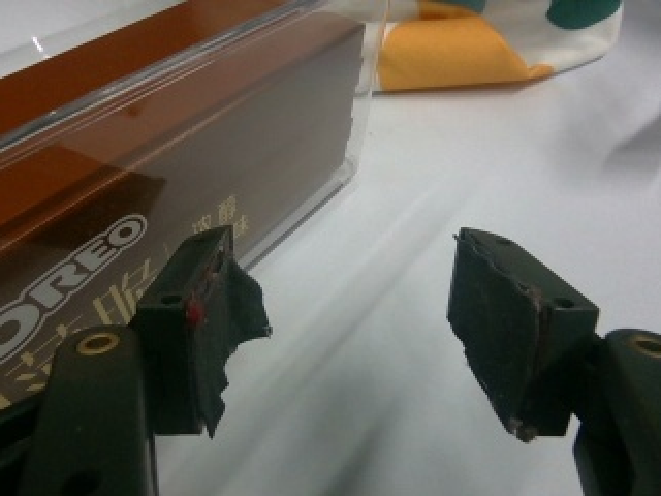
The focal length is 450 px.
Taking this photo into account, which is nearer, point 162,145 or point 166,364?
point 166,364

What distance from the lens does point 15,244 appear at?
2.88 inches

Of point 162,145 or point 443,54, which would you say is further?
point 443,54

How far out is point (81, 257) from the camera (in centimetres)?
8.6

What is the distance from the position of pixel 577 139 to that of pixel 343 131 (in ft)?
0.39

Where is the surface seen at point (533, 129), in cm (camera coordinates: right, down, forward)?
(9.4, -5.5, 21.3)

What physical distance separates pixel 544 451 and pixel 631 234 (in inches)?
3.91

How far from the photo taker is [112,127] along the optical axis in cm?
8.5

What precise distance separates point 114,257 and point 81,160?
2.2 cm

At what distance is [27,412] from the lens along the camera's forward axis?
6.2cm

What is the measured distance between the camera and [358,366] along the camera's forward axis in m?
0.13

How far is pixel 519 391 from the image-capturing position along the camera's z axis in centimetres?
7.2

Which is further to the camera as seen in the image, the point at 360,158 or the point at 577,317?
the point at 360,158

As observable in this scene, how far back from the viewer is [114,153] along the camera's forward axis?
8.5 cm

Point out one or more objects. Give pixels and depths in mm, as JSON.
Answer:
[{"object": "brown Oreo box", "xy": [75, 207], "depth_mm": 80}]

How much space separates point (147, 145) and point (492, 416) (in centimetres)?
11.2

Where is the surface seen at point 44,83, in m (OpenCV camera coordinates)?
(-0.066, -0.038, 0.099)

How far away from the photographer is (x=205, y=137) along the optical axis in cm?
10.0
